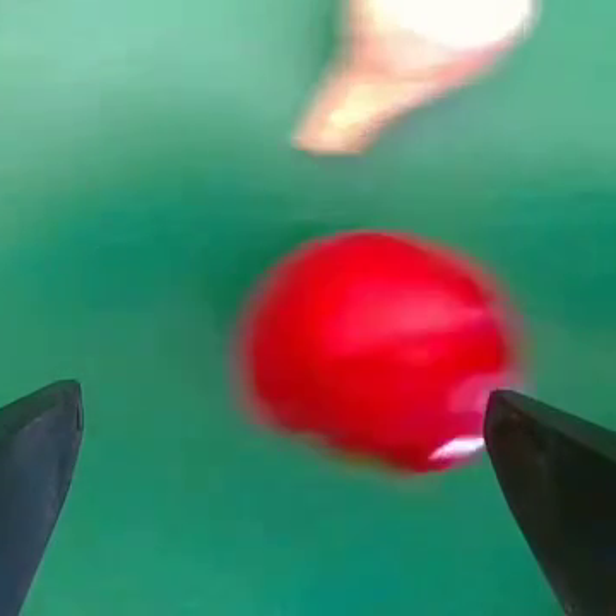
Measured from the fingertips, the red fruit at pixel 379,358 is 29 mm away.
